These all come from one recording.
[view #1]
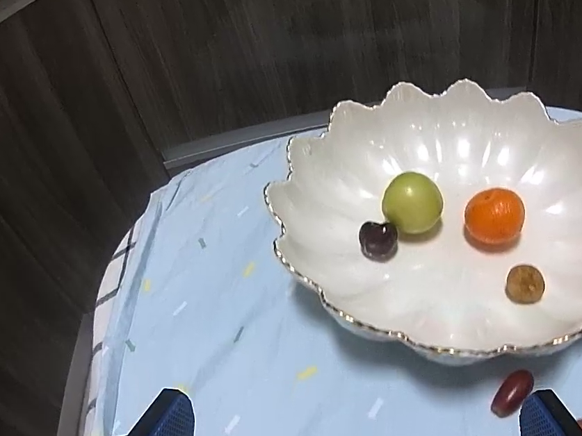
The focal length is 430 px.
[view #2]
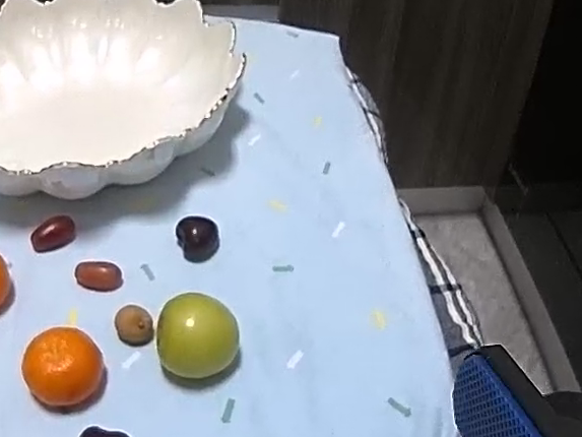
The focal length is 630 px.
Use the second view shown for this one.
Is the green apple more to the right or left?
left

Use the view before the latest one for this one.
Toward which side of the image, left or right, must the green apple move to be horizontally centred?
left

